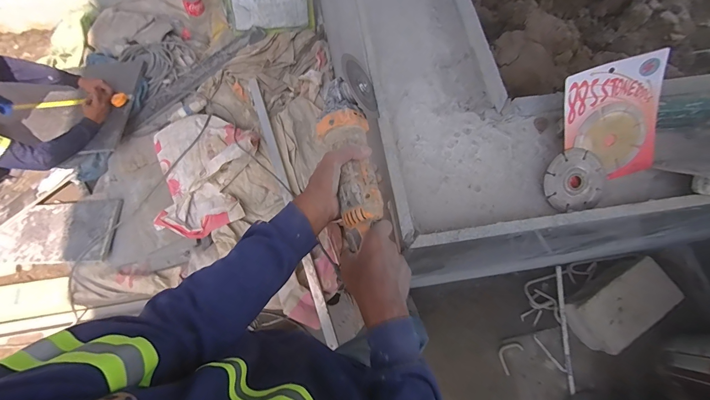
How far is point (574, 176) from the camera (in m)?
0.50
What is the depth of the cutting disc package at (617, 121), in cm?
48.1
